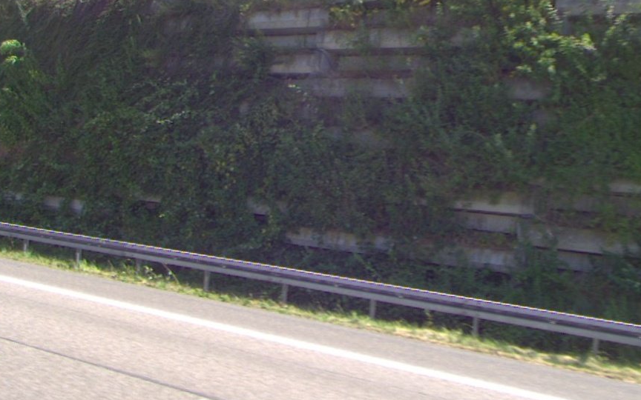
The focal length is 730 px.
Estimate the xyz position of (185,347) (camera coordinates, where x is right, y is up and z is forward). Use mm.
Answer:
(-1647, -1725, 8761)

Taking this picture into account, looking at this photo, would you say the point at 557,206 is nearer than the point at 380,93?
Yes

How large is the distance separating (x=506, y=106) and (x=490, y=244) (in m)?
3.07

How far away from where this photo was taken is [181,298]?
14137mm

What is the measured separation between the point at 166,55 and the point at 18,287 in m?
10.7

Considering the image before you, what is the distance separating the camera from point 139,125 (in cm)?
2059

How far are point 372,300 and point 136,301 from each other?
14.0 ft

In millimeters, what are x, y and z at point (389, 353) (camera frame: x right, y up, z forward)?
(995, -2141, 10495)

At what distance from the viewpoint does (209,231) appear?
762 inches

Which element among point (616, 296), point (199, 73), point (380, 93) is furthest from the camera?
point (199, 73)

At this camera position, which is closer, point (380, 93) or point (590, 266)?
point (590, 266)

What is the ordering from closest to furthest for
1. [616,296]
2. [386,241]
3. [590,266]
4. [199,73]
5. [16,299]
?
[16,299] < [616,296] < [590,266] < [386,241] < [199,73]

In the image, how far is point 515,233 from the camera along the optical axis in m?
15.8

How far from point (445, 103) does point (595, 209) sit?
158 inches

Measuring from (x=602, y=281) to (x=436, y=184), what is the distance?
3.93 m

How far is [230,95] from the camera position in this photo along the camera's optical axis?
19918 millimetres

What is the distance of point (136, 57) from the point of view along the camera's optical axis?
22.0m

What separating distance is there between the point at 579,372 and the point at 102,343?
709 cm

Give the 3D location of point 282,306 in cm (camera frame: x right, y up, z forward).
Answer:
(-78, -207, 1468)

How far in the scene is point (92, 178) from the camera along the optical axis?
70.3 ft

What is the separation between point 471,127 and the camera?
53.9ft

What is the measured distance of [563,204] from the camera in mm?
15630

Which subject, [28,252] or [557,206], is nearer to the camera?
[557,206]
